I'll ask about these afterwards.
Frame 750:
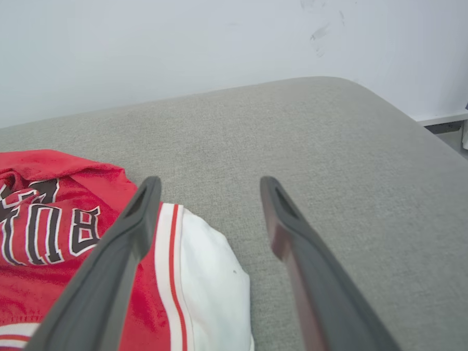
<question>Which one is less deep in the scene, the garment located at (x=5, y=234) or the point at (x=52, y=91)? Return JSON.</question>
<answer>{"result": "garment located at (x=5, y=234)"}</answer>
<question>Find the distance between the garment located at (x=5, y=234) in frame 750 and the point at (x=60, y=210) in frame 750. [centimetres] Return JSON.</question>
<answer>{"result_cm": 4.2}</answer>
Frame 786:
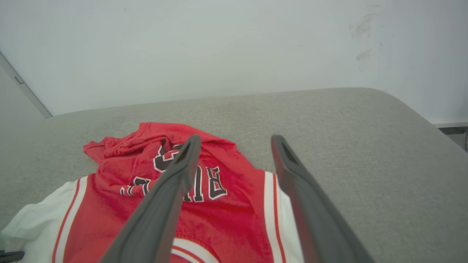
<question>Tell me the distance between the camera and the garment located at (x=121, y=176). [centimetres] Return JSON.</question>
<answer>{"result_cm": 26.1}</answer>
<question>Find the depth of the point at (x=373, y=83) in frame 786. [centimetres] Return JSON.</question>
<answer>{"result_cm": 62.3}</answer>
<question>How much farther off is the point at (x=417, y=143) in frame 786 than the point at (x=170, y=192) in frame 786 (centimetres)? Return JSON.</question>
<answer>{"result_cm": 20.8}</answer>
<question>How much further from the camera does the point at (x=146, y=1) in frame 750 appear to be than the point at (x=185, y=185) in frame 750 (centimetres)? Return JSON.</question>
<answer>{"result_cm": 24.2}</answer>
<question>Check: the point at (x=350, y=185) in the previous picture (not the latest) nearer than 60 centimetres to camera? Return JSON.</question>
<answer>{"result": true}</answer>
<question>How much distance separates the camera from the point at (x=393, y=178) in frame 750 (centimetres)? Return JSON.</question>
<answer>{"result_cm": 26.9}</answer>
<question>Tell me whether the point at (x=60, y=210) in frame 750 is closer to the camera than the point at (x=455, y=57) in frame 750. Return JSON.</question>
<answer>{"result": true}</answer>
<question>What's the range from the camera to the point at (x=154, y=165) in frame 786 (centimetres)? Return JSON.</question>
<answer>{"result_cm": 25.9}</answer>
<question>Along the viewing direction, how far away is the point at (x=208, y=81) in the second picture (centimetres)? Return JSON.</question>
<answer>{"result_cm": 68.5}</answer>
